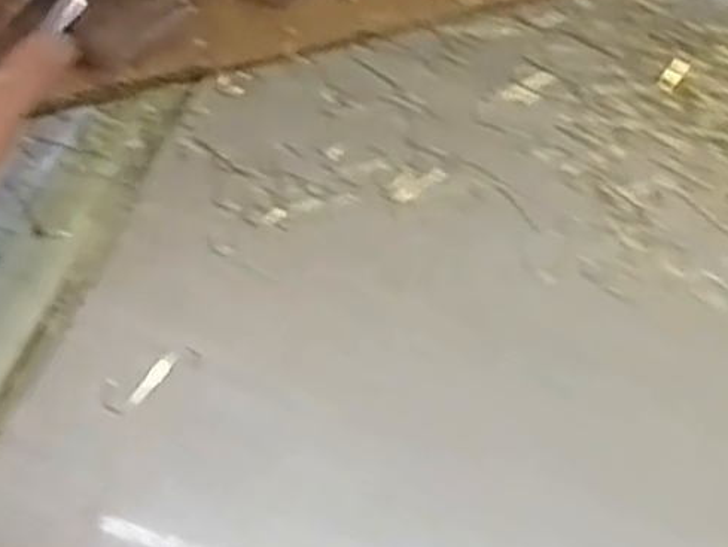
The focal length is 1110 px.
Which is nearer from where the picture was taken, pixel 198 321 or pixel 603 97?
pixel 198 321

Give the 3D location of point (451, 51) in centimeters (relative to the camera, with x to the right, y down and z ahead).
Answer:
(4.5, -11.3, 56.3)

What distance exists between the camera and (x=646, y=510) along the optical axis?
42.4 cm

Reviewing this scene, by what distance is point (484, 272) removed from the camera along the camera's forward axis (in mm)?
489

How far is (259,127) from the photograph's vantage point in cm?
53.2

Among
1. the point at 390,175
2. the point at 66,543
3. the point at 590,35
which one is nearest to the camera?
the point at 66,543

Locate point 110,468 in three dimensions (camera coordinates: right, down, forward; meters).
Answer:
(-0.100, 0.077, 0.437)

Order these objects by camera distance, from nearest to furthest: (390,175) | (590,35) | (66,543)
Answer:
(66,543), (390,175), (590,35)

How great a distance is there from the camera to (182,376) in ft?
1.499

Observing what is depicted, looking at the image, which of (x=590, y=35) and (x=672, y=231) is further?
(x=590, y=35)

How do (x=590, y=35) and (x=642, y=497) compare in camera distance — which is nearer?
(x=642, y=497)

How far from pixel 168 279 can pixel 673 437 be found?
218 millimetres

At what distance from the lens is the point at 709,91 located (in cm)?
54.3

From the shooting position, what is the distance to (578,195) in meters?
0.510

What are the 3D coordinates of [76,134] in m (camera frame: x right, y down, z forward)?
(-0.139, -0.067, 0.530)

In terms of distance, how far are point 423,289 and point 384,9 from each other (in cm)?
17.1

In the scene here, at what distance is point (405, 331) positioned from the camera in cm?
47.5

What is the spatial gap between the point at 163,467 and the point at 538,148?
22.8 centimetres

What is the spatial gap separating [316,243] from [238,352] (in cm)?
6.4

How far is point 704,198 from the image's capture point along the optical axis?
1.682 ft

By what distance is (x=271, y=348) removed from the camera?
0.467 m

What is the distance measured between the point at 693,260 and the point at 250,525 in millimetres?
222

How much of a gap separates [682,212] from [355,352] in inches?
6.48
